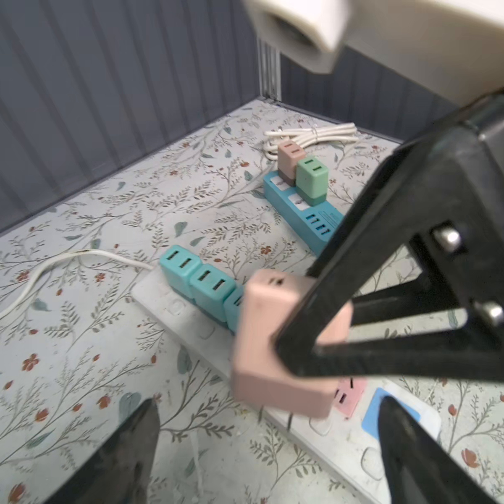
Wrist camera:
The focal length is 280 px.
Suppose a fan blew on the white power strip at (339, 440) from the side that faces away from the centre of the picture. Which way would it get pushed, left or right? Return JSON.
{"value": "left"}

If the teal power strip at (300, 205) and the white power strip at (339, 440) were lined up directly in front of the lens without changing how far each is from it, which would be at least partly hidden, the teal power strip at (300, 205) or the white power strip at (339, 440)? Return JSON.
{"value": "the teal power strip"}

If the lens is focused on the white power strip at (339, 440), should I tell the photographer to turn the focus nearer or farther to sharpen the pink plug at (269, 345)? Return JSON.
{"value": "nearer"}

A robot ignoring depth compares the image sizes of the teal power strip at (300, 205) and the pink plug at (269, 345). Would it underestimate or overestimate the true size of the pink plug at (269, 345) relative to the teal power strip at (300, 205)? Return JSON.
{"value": "overestimate"}

